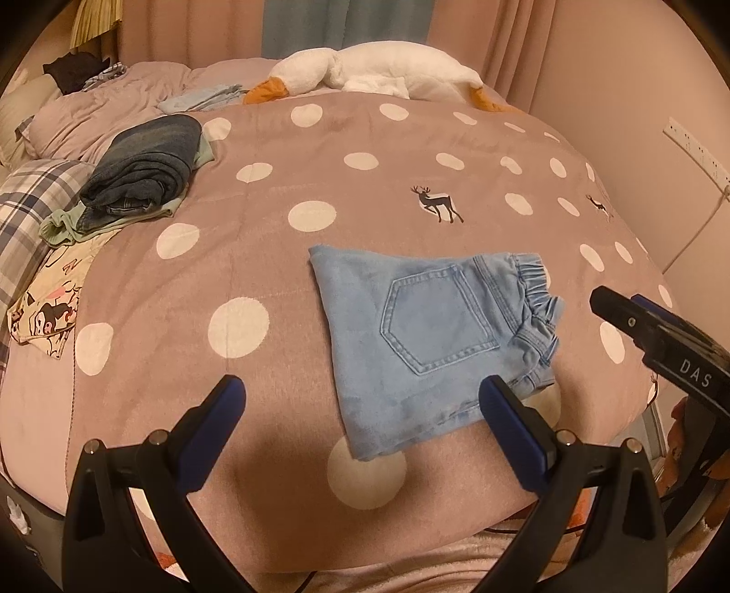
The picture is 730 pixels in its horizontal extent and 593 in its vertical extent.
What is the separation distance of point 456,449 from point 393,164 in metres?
0.474

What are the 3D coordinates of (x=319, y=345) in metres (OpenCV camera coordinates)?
(-0.043, 0.045, 0.257)

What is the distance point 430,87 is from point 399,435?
0.842 meters

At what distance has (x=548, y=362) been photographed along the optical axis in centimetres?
22.6

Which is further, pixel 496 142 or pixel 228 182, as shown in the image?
pixel 496 142

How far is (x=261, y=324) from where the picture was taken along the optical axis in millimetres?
262

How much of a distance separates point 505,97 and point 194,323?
177.0cm

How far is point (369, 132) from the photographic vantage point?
0.512 metres

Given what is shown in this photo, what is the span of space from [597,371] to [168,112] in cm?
101.2

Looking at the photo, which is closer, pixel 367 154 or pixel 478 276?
pixel 478 276

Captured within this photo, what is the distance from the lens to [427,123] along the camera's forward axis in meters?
0.536

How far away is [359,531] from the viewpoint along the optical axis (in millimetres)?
161

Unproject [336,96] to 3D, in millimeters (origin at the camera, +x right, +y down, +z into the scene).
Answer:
(-66, -449, 506)

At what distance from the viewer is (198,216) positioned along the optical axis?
0.350 metres

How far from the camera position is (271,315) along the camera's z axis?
0.886ft

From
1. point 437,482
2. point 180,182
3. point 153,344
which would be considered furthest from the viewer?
point 180,182

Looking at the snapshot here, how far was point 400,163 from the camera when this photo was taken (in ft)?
1.618

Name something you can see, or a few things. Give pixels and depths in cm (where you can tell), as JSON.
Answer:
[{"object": "wall socket strip", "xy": [694, 146]}, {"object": "polka-dot bedspread", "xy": [274, 274], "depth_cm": 30.1}, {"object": "white goose plush", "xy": [374, 69], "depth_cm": 60.4}]
